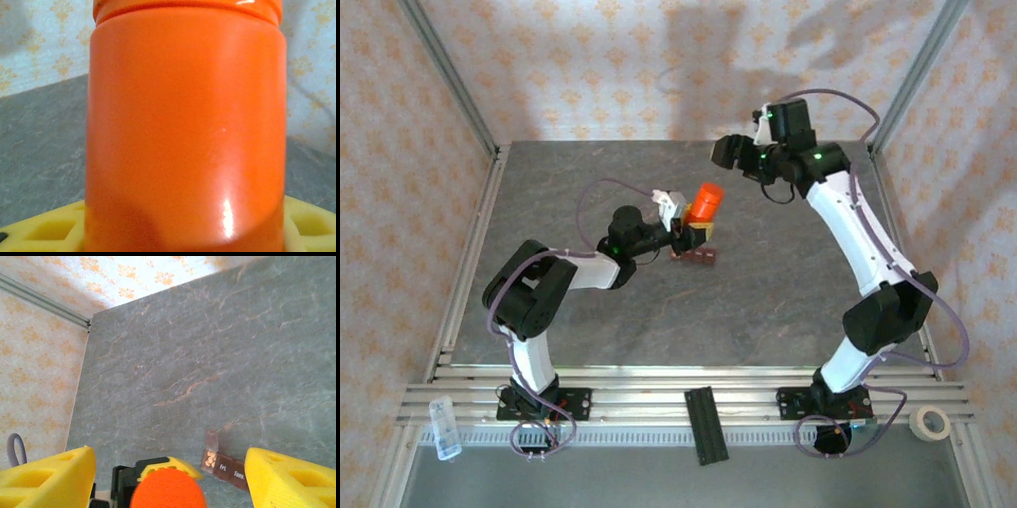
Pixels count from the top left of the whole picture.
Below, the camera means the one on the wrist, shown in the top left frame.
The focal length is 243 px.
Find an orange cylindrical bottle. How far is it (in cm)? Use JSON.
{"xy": [187, 119], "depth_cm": 5.0}
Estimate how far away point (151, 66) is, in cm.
5.1
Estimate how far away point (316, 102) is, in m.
0.581
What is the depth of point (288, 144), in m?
0.555
